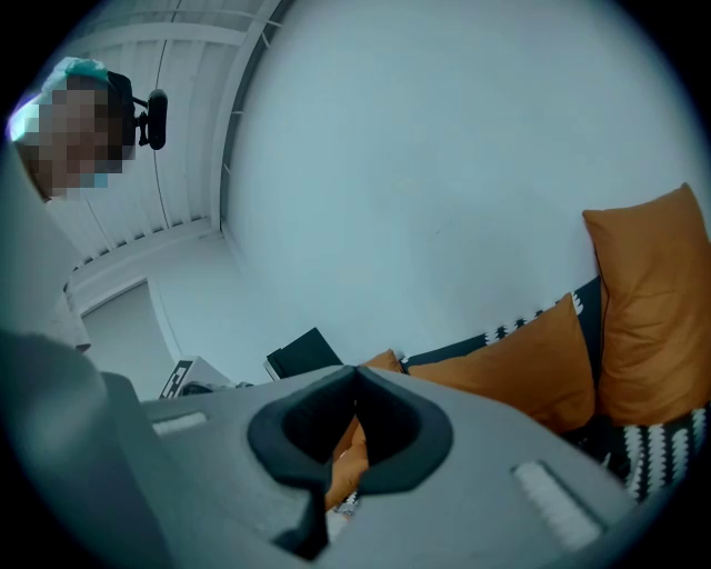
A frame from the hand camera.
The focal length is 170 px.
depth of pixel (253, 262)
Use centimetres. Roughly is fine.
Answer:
154
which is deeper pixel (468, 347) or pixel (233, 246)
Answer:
pixel (233, 246)
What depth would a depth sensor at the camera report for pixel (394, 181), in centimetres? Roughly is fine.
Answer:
50
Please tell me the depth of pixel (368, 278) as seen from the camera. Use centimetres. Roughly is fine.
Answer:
73
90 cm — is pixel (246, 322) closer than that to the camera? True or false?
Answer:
false
